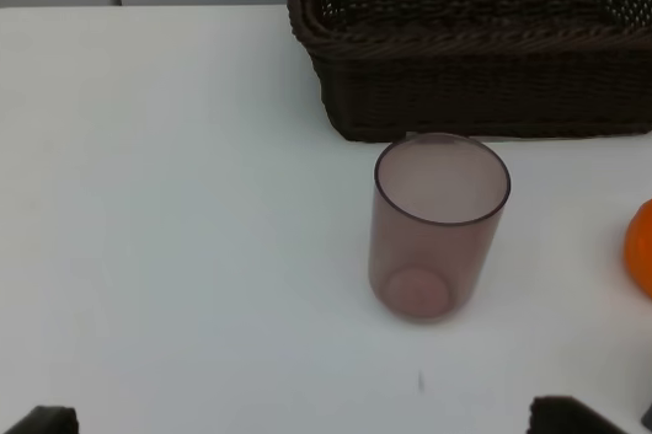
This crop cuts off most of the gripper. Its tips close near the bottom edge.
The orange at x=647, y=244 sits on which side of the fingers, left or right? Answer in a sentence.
Horizontally, the orange at x=647, y=244 is offset from the gripper to the right.
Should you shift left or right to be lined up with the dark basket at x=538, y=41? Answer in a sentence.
To grasp the dark basket at x=538, y=41, the jaws have to slide right.
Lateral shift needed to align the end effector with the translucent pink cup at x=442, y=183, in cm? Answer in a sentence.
The arm's lateral step to align the jaws with the translucent pink cup at x=442, y=183 is 8.4 cm right.
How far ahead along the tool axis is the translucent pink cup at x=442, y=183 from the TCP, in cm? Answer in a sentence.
The gripper's remaining advance to be level with the translucent pink cup at x=442, y=183 is 28.4 cm.
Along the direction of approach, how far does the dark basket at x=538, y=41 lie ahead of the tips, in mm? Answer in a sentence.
The forward distance from the fingertips along the tool axis to the dark basket at x=538, y=41 is 359 mm.
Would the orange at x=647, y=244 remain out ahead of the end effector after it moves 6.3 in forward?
yes
